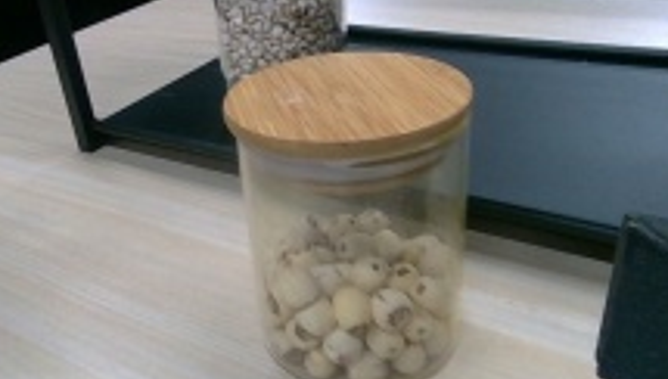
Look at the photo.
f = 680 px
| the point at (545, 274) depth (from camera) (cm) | 26.2 |
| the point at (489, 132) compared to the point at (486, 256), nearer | point at (486, 256) |
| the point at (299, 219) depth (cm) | 18.2 |
